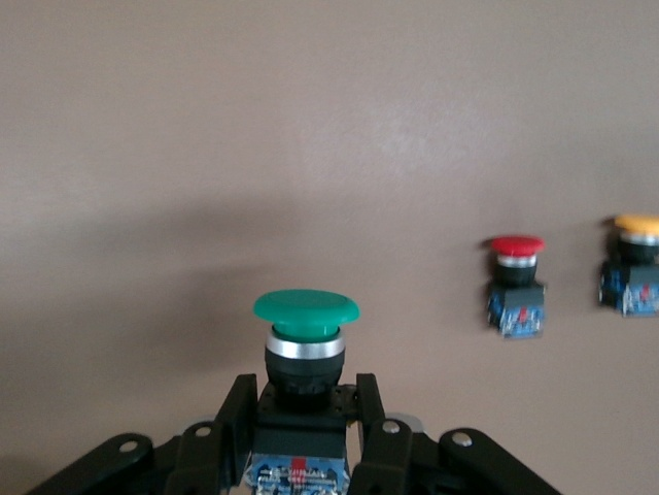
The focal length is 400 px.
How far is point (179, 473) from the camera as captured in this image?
91mm

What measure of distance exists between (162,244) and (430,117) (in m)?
0.232

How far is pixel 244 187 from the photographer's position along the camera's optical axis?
1.013ft

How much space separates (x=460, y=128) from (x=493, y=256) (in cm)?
10.7

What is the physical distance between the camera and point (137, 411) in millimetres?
337

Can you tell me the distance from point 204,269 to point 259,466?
0.205 m

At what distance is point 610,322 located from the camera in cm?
34.4

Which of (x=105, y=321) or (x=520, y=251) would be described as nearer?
(x=520, y=251)

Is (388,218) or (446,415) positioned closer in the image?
(388,218)

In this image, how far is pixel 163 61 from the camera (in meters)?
0.289

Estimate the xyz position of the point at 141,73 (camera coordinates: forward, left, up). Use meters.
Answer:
(0.290, 0.140, 0.129)

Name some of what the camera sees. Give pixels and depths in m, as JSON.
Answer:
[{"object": "glossy round-capped green button", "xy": [305, 351], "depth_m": 0.135}]

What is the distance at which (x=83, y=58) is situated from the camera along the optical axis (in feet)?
0.939

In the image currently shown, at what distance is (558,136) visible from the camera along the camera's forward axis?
1.029ft

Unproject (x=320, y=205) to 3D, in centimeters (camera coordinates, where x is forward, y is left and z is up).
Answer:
(31.4, 0.9, 3.4)

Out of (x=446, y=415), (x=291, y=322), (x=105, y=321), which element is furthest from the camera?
(x=446, y=415)

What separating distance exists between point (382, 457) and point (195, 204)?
25.5cm

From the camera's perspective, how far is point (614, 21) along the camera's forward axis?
30.0 centimetres
